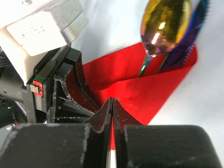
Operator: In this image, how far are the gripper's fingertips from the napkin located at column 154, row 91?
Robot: Roughly 5.4 cm.
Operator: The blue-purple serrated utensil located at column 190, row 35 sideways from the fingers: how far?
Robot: Right 7.6 cm.
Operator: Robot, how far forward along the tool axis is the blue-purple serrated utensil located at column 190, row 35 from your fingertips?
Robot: Roughly 3.8 cm.
